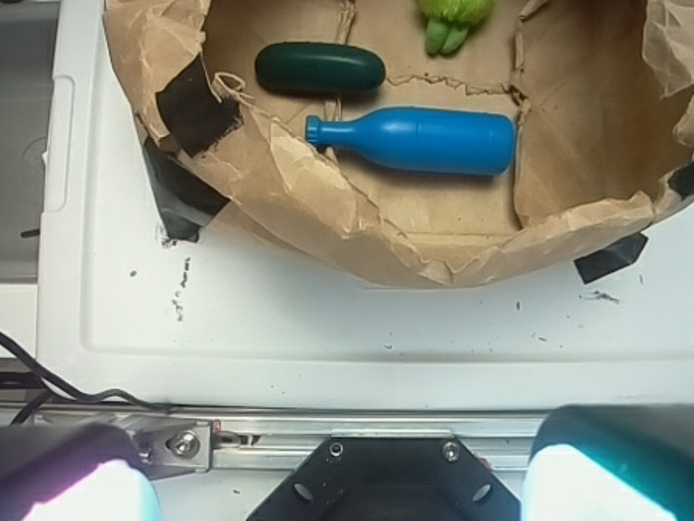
Which is farther from the spot the photo was taken from, pixel (19,42) or pixel (182,22)? Answer in JSON.
Answer: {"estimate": "pixel (19,42)"}
Compute the depth of the white worktop at (408,322) in camera coordinates. Measure in metres. Answer in JSON.
Answer: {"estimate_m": 0.286}
